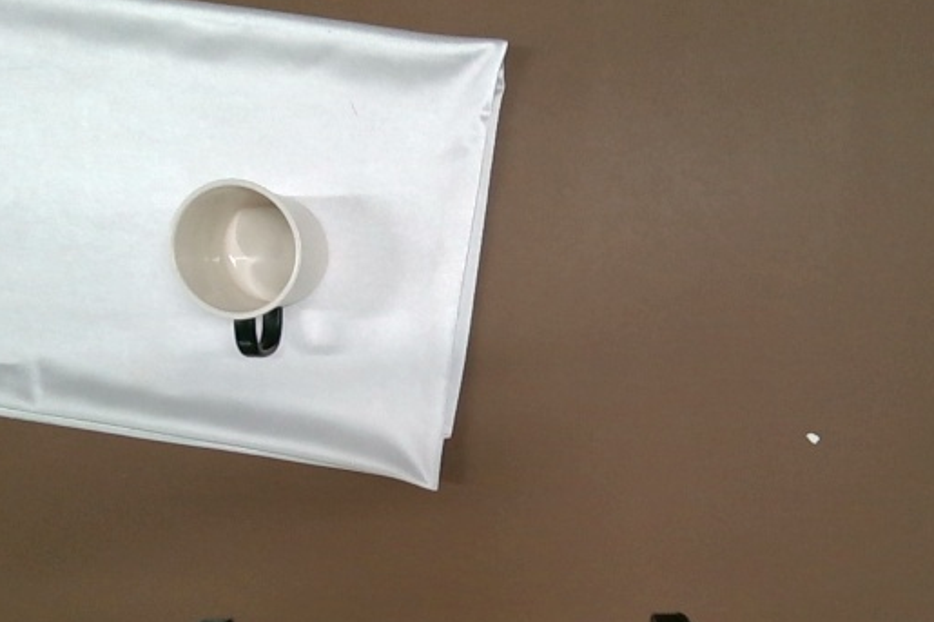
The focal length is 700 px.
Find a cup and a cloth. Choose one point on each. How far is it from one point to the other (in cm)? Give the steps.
Cup: pixel (247, 245), depth ≈ 56.2 cm
Cloth: pixel (71, 113), depth ≈ 55.4 cm
Offset in the image plane ≈ 17.4 cm
Depth offset = 56.2 - 55.4 = 0.8 cm
Straight-line distance = √(offset in the image plane² + depth offset²) = √(17.4² + 0.8²) = 17.4 cm
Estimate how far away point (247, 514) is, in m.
0.594
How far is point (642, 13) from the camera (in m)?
0.521
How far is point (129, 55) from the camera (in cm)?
54.4
